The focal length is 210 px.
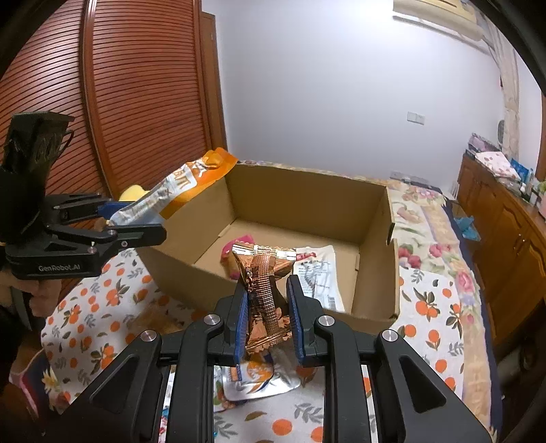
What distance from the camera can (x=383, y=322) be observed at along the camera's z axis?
0.409 feet

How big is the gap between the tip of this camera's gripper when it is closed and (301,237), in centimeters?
27.4

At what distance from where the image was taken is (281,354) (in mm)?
219

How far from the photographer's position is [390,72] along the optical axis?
4.007ft

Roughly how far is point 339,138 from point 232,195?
1.765 meters

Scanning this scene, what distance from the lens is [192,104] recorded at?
1.006 m

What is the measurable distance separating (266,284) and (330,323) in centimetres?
4.1

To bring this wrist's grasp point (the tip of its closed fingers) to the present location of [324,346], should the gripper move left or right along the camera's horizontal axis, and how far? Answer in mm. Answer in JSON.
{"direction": "right", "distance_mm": 20}

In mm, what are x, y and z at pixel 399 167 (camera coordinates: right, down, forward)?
(1287, -576, 1709)

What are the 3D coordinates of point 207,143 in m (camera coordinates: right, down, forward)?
(-0.376, -0.519, 1.216)

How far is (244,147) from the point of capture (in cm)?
227.8

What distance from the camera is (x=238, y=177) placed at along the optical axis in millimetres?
399

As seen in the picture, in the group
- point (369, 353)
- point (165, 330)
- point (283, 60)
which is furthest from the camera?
point (283, 60)

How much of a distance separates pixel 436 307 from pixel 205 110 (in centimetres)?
135.6

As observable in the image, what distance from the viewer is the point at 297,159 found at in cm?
213.1

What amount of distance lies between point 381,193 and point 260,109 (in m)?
2.022

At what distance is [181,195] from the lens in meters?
0.153

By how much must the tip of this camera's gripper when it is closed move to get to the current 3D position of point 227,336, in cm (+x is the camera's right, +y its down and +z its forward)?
(-1.7, 0.7, -5.7)

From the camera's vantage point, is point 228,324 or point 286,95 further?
point 286,95

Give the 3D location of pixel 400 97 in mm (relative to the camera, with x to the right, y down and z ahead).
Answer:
(1177, -1138, 1317)

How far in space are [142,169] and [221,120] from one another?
59.76 inches

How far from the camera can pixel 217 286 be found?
0.184m

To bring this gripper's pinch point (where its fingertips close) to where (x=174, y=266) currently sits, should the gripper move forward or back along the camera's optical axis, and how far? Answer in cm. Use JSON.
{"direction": "forward", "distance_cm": 7.3}

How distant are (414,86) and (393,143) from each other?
62.1cm

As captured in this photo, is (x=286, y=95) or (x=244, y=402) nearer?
(x=244, y=402)

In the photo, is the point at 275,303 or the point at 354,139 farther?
the point at 354,139

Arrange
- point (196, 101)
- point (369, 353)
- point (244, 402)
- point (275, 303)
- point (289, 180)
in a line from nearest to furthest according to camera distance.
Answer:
point (369, 353)
point (275, 303)
point (244, 402)
point (289, 180)
point (196, 101)
